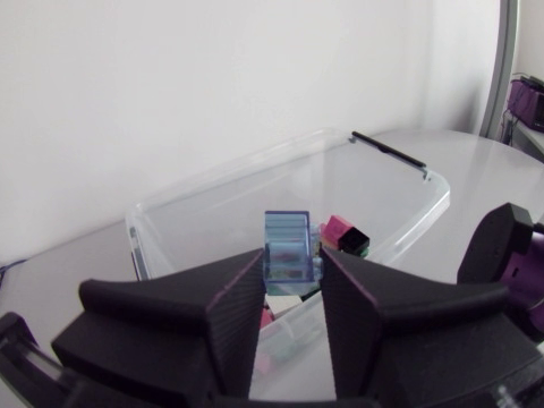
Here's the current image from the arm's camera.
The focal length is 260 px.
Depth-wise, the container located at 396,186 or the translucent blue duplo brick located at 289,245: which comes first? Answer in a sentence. Of the translucent blue duplo brick located at 289,245 and the container located at 396,186, the one nearer the lens is the translucent blue duplo brick.
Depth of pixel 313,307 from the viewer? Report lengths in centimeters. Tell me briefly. The range from the camera to pixel 313,307 is 14.4cm.
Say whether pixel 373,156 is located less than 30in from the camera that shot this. Yes.
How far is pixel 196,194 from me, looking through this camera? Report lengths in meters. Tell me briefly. From the viewpoint of this photo, pixel 196,194 is 0.263m away.
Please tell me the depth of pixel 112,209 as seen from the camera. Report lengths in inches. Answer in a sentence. Relative to the camera, pixel 112,209 sits at a depth of 18.7in.
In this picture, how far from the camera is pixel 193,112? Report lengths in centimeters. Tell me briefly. The camera is separated from pixel 193,112 by 45.4cm.
